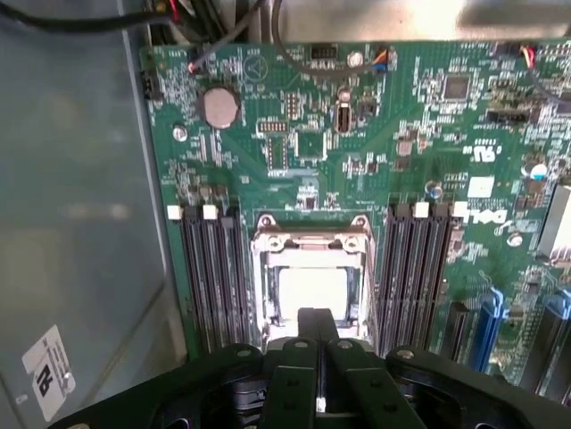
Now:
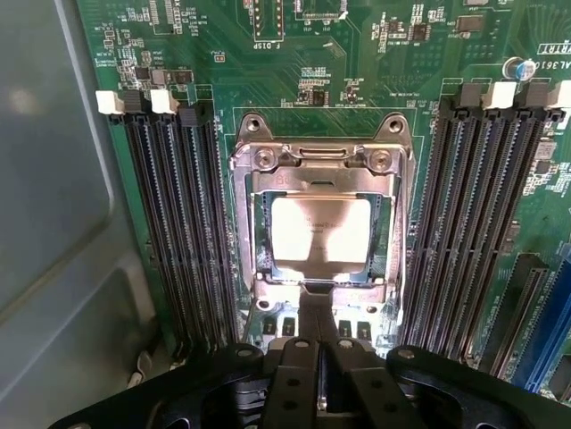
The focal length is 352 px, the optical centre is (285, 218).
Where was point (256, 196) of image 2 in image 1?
[268, 268]
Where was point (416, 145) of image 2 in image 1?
[374, 232]
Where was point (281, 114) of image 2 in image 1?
[285, 214]
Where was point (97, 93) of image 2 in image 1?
[168, 207]
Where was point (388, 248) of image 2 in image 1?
[360, 300]
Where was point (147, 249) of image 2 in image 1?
[185, 305]
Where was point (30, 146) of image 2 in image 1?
[129, 245]
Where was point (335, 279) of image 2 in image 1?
hidden
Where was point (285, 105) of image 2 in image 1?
[288, 208]
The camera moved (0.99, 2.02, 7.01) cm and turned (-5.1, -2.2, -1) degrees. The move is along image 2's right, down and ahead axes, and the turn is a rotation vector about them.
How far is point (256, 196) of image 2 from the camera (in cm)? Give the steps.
Same point in image 1: (268, 268)
Lens distortion: small
With the camera's turn undone = (268, 268) rotated by (5.1, 2.2, 1) degrees = (281, 236)
Disparity in y = 236 - 196 = 40 px
Pixels from centre = 236 - 218 = 18 px
Depth = (focal length * move down - pixels from centre * move ahead) / disparity = (352 * 2.02 - 18 * 7.01) / 40 = (711.04 - 126.18) / 40 = 584.86 / 40 = 14.6 cm
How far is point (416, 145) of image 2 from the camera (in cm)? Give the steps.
Same point in image 1: (374, 232)
Lens distortion: small
With the camera's turn undone = (374, 232) rotated by (5.1, 2.2, 1) degrees = (389, 202)
Disparity in y = 202 - 145 = 57 px
Pixels from centre = 202 - 218 = -16 px
Depth = (focal length * move down - pixels from centre * move ahead) / disparity = (352 * 2.02 - (-16) * 7.01) / 57 = (711.04 - (-112.16)) / 57 = 823.2 / 57 = 14.4 cm
